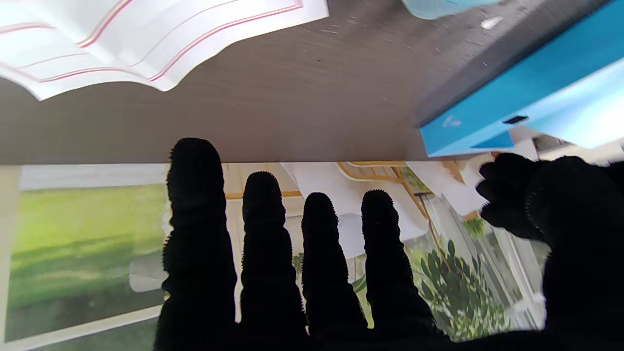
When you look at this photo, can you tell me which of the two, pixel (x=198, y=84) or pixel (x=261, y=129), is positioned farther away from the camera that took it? pixel (x=261, y=129)
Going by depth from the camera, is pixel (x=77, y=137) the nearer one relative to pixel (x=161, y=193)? Yes
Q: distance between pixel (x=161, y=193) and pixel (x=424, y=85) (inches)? 16.2
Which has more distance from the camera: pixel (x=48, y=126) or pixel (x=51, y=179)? pixel (x=51, y=179)
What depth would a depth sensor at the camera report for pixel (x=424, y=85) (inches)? 13.2
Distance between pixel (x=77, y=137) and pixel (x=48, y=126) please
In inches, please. 1.3
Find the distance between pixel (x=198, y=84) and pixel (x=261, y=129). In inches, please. 5.1
